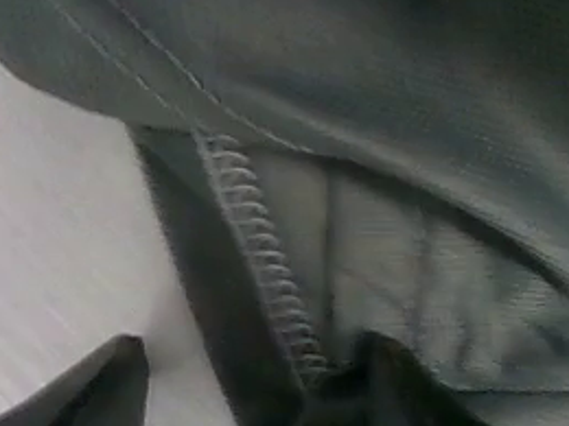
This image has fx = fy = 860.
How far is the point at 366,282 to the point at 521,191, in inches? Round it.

1

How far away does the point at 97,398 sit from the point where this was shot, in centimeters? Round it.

11

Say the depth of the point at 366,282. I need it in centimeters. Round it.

14

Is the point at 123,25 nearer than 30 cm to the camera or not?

yes

